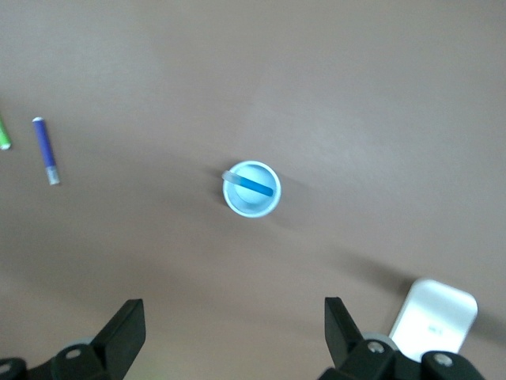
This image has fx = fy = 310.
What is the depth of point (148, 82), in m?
0.578
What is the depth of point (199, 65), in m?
0.567
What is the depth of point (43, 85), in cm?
59.4
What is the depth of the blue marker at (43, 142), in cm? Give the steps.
Actual size ≈ 13.4 cm
Opposite edges: (37, 117), (55, 184)
Size in pixels = √((55 - 37)² + (184 - 117)²) = 69 px
Depth = focal length · actual size / size in pixels = 310 · 13.4 / 69 = 60.2 cm
